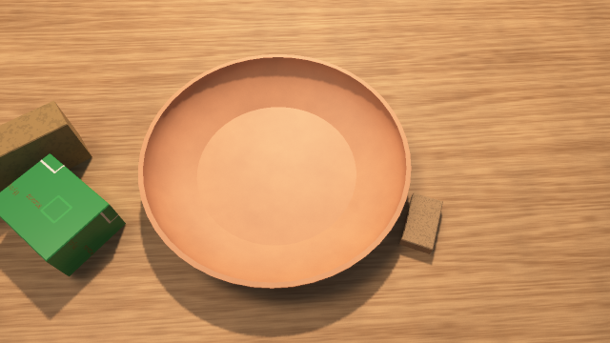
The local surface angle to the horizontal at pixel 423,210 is 0 deg.
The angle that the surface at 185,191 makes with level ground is 23 deg.
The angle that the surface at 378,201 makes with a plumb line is 60 deg.
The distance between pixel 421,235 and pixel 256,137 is 19 cm.
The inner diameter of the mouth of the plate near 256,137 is 24 cm.
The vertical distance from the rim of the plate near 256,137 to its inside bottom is 3 cm.
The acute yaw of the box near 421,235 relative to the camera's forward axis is 18 deg.
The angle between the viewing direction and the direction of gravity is 30 deg.
